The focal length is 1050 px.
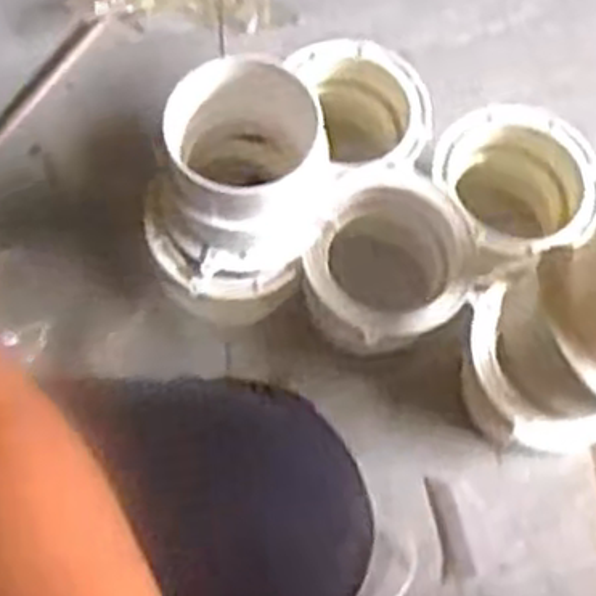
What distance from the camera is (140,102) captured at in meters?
1.013

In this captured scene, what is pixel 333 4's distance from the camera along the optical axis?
107.9 cm

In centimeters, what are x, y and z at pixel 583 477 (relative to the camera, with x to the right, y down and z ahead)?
(22.9, 14.2, 90.1)

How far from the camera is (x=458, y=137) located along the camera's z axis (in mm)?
900

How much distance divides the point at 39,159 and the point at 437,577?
1.695 ft

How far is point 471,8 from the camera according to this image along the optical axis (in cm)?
108.6

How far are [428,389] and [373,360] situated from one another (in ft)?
0.178

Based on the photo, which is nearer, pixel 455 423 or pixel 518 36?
pixel 455 423

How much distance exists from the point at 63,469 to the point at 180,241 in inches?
19.26

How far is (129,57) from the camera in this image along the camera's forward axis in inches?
40.29

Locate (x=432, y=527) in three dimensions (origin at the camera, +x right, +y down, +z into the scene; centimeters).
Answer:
(10.9, 18.6, 91.2)

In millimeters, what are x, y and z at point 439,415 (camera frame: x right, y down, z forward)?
(122, 100, 954)

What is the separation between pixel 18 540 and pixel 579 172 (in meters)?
0.682

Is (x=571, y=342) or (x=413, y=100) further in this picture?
(x=413, y=100)

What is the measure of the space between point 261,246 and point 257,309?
0.225 ft

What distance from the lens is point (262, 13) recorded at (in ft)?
3.486

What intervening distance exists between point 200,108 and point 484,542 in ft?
1.391

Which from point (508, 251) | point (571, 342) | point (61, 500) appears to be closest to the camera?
point (61, 500)

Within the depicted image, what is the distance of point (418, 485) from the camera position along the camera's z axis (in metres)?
0.935

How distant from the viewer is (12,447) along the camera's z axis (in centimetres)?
36.2

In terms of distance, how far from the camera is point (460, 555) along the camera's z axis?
0.914 metres

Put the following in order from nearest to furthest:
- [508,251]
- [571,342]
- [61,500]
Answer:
1. [61,500]
2. [571,342]
3. [508,251]
